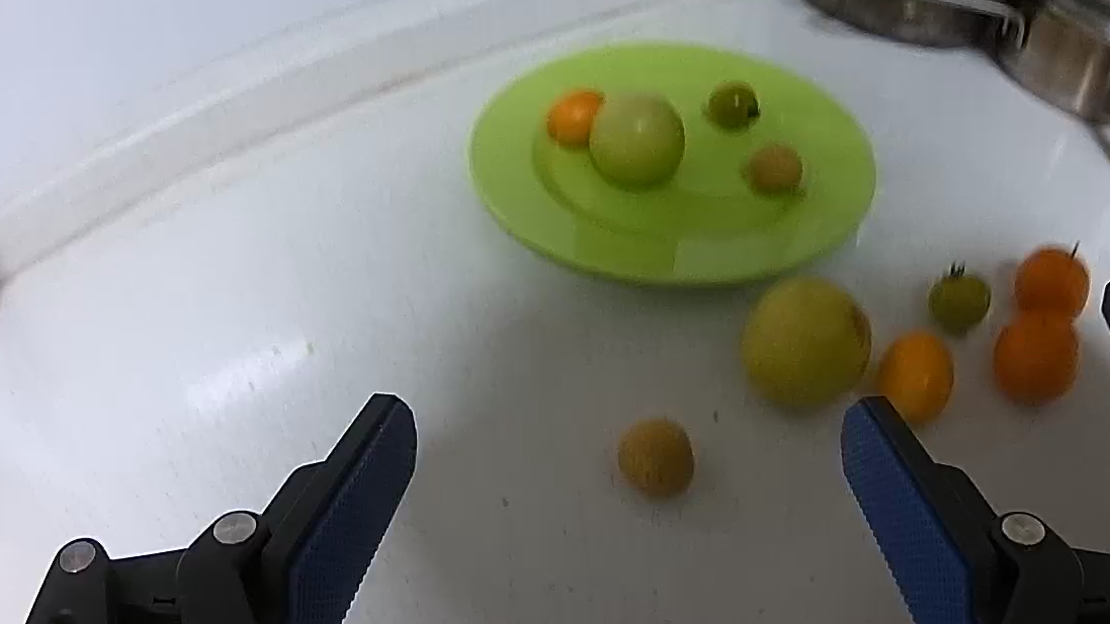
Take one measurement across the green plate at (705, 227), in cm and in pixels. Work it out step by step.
True size: about 21.6 cm
Edges: (470, 164), (873, 164)
Apparent size = 873 - 470 = 403 px
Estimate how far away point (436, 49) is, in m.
0.416
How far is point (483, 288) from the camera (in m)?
0.277
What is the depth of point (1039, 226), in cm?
31.6
